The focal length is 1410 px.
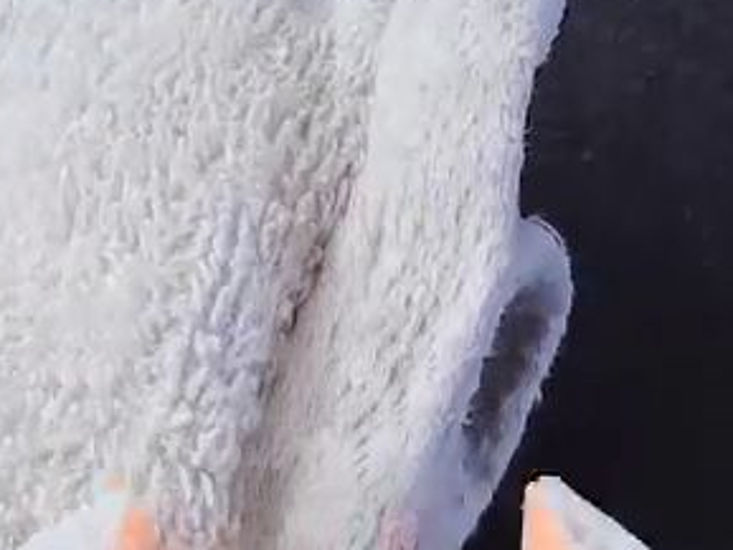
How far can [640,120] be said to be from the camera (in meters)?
0.155

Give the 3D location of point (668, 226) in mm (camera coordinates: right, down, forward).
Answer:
(34, -5, 153)

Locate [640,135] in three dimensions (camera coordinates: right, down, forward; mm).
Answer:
(31, -16, 155)

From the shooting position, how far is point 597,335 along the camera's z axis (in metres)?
0.153

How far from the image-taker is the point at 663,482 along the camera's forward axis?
149 mm

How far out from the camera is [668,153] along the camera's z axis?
15.4 centimetres

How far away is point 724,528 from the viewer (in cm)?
14.6

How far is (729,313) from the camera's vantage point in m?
0.149

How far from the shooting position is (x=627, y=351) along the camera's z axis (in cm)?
15.2

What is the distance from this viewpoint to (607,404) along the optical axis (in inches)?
5.97

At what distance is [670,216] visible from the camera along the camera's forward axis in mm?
153
